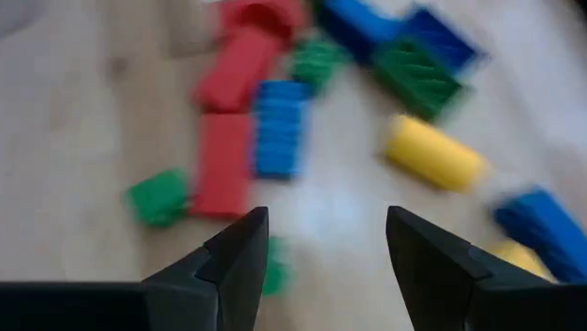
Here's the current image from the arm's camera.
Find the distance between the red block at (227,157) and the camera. 18.0 centimetres
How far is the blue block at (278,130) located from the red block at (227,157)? 3.8 centimetres
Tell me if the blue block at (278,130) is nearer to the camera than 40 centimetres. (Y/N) Y
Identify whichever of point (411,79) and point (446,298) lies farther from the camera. point (411,79)
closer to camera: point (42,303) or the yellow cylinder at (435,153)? point (42,303)
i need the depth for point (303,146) 21.6 centimetres
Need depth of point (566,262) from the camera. 18.5 centimetres
